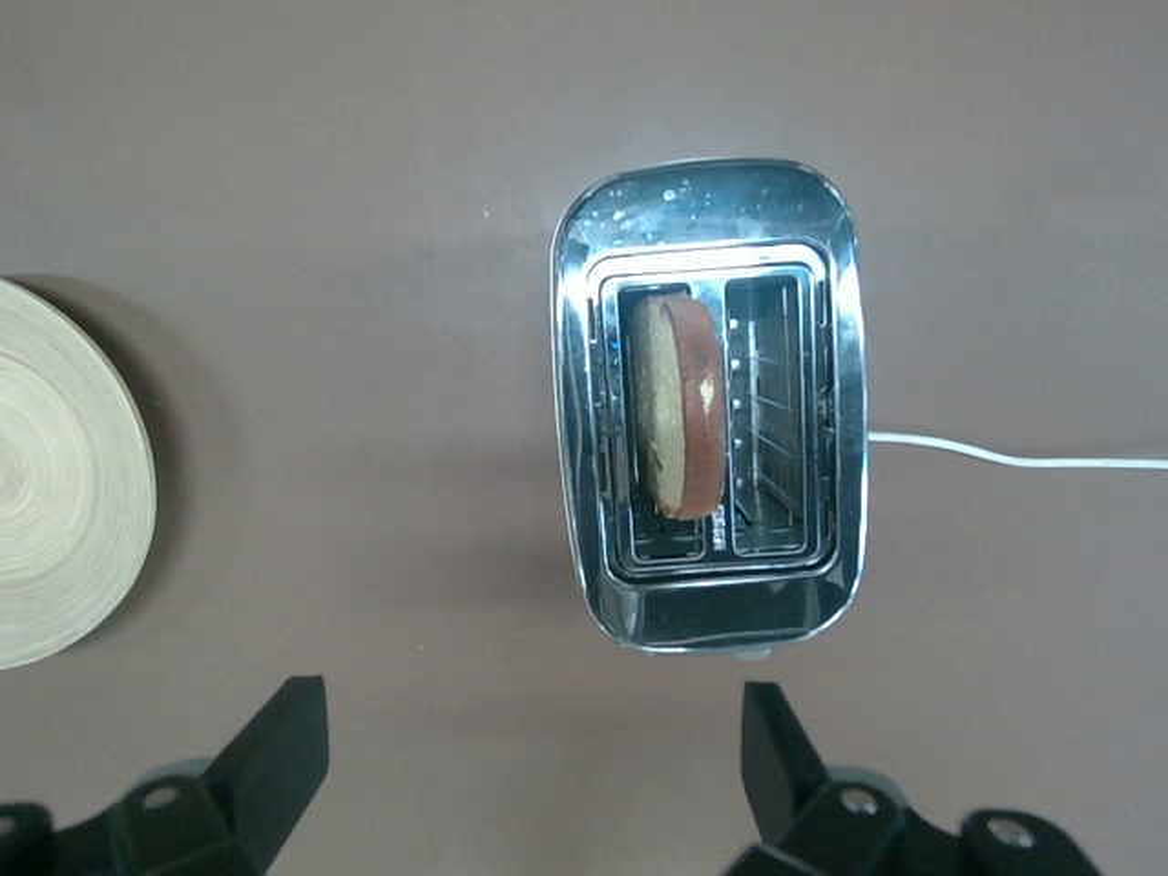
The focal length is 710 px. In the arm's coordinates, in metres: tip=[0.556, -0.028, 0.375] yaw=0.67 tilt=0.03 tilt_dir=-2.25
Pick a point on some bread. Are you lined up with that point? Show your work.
Bread: at (679, 375)
Where the gripper would land: (575, 509)
Error right in the image ≈ 0.048 m
Error up in the image ≈ 0.070 m
Image right, in the arm's axes = (cos(yaw), sin(yaw)) = (cos(0.67), sin(0.67)) = (0.784, 0.621)
Image up, in the arm's axes = (-sin(yaw), cos(yaw)) = (-0.621, 0.784)
Move = error right × image right + error up × image up = 0.048 × (0.784, 0.621) + 0.070 × (-0.621, 0.784) = (-0.006, 0.085) m
Target = tip + move = (0.556, -0.028) + (-0.006, 0.085) = (0.550, 0.057) m
Distance to move = √((-0.006)² + 0.085²) = 0.085 m
Lined up (within 0.02 m)? 0.085 ≥ 0.02, so no
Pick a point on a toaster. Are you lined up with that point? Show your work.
Toaster: at (752, 238)
Where the gripper would land: (575, 509)
Error right in the image ≈ 0.087 m
Error up in the image ≈ 0.134 m
Image right, in the arm's axes = (cos(yaw), sin(yaw)) = (cos(0.67), sin(0.67)) = (0.784, 0.621)
Image up, in the arm's axes = (-sin(yaw), cos(yaw)) = (-0.621, 0.784)
Move = error right × image right + error up × image up = 0.087 × (0.784, 0.621) + 0.134 × (-0.621, 0.784) = (-0.015, 0.159) m
Target = tip + move = (0.556, -0.028) + (-0.015, 0.159) = (0.541, 0.131) m
Distance to move = √((-0.015)² + 0.159²) = 0.160 m
Lined up (within 0.02 m)? 0.160 ≥ 0.02, so no
